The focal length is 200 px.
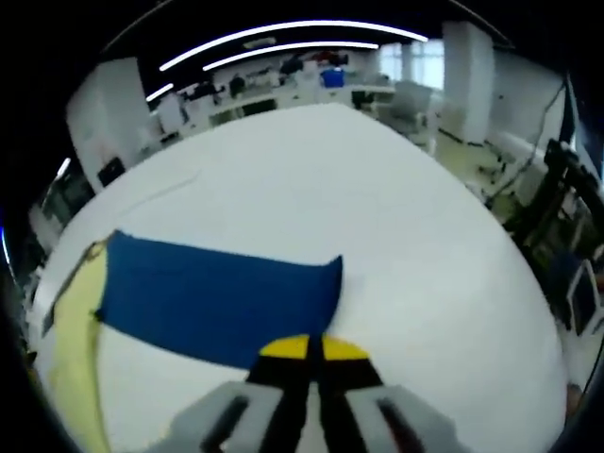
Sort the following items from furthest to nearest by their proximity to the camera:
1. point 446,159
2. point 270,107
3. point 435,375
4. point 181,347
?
point 270,107
point 446,159
point 181,347
point 435,375

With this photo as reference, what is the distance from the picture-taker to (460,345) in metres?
0.102

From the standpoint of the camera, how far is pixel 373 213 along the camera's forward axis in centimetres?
20.6

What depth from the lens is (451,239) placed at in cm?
17.0

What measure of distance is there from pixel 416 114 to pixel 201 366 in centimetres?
230.4

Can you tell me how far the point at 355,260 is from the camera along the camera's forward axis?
16.8 cm

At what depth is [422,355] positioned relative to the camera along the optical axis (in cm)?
10.6

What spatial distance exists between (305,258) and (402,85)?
246.8cm

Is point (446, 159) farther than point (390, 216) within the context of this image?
Yes

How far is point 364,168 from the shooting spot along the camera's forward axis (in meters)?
0.278

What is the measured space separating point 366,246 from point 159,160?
86.2cm

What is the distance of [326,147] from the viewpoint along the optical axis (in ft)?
1.140

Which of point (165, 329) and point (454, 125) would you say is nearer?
point (165, 329)

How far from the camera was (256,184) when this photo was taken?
28.0 centimetres

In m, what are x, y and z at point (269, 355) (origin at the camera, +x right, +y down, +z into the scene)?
(-0.020, 0.054, 0.084)

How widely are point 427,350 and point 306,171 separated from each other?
27.3 cm

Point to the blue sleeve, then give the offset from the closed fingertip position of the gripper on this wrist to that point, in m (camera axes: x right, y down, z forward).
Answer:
(212, 300), offset (-0.096, -0.006, 0.025)

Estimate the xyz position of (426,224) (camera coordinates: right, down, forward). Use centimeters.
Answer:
(12.4, -2.1, 18.8)
